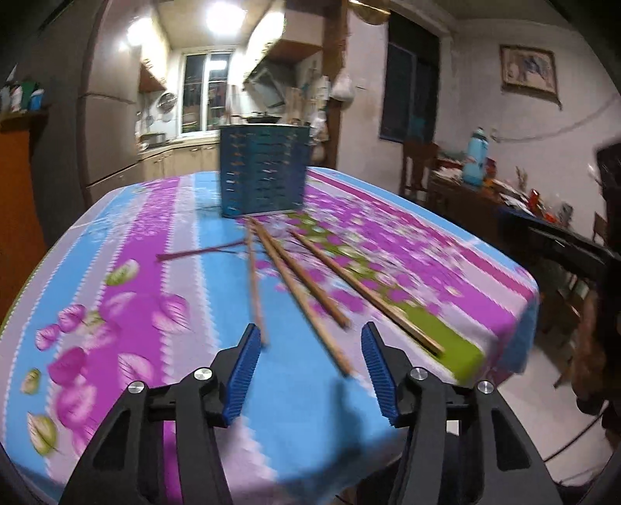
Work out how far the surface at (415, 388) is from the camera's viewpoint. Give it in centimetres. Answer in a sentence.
The camera sees the surface at (415, 388) at a depth of 6.7 cm.
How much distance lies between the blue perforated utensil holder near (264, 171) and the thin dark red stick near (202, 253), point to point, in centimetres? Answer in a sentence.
The blue perforated utensil holder near (264, 171) and the thin dark red stick near (202, 253) sit about 15.4 cm from each other.
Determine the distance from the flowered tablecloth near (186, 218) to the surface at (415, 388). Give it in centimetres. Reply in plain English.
Straight-line distance, the flowered tablecloth near (186, 218) to the surface at (415, 388): 37.9 cm.
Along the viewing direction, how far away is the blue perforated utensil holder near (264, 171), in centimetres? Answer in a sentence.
The distance from the camera to the blue perforated utensil holder near (264, 171) is 32.8 cm.
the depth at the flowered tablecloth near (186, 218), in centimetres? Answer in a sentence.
By my estimate, the flowered tablecloth near (186, 218) is 34.3 cm from the camera.
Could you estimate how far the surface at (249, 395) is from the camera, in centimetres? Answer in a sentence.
In camera coordinates, the surface at (249, 395) has a depth of 12.3 cm.
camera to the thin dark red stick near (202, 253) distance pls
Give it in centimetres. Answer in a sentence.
In this image, the depth of the thin dark red stick near (202, 253) is roughly 25.5 cm.
